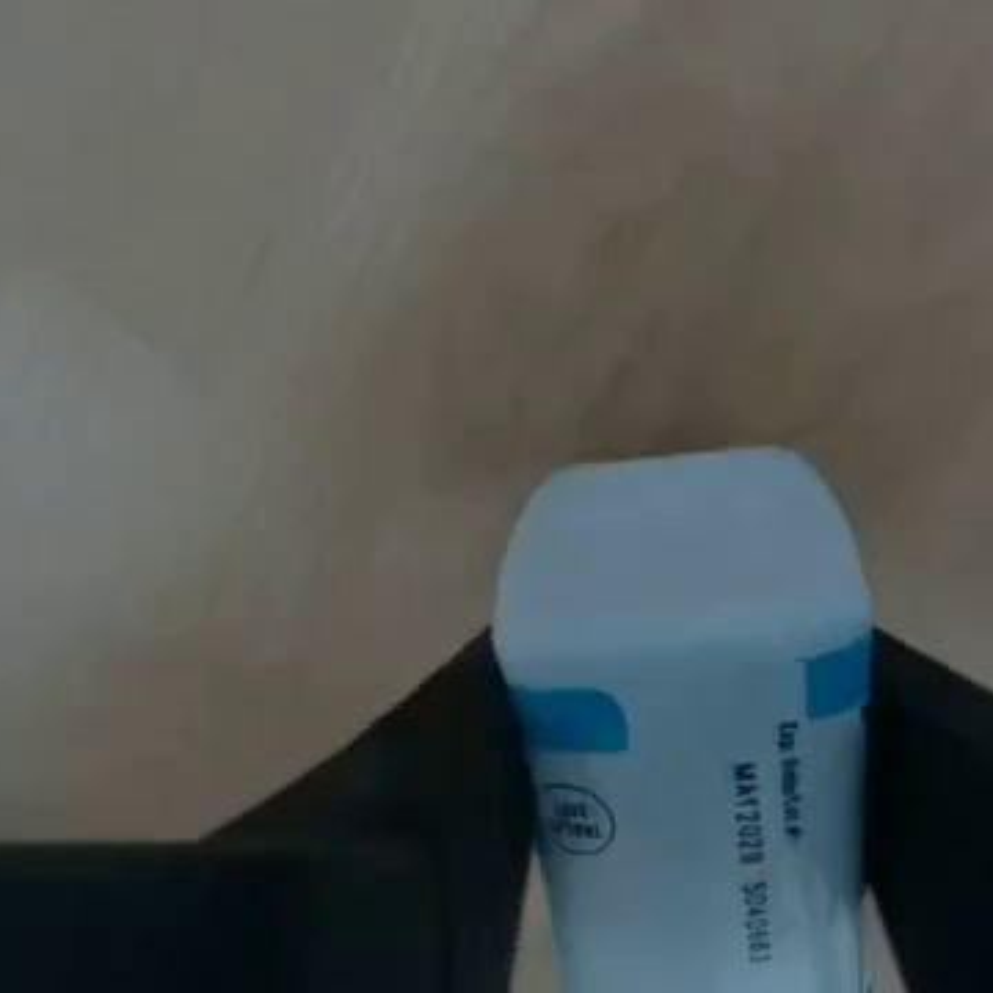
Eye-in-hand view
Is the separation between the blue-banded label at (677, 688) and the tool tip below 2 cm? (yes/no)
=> no
